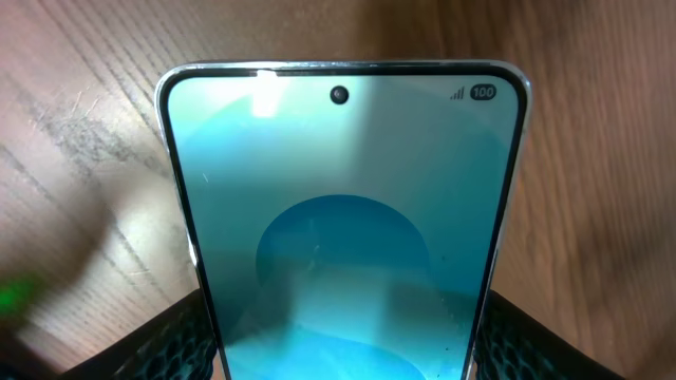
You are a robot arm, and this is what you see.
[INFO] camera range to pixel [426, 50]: 22.0 cm
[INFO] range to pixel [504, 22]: 22.2 cm
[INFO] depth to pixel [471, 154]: 7.0 cm
